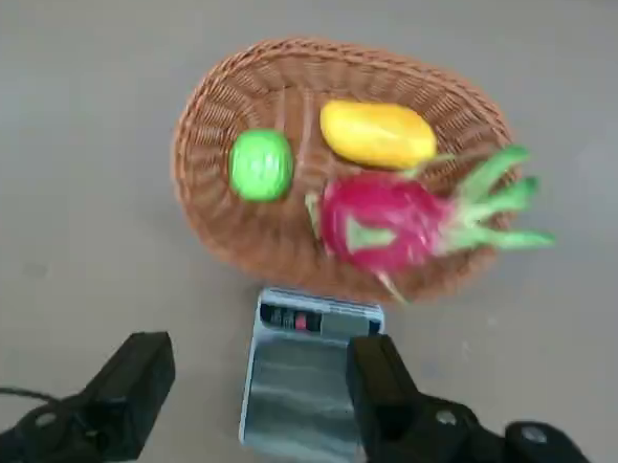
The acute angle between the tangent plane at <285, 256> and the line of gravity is 31 deg.
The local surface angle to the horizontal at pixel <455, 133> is 60 deg.
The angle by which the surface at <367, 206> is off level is 39 deg.
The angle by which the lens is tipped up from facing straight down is 9 deg.
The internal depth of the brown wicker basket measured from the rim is 5.8 centimetres.
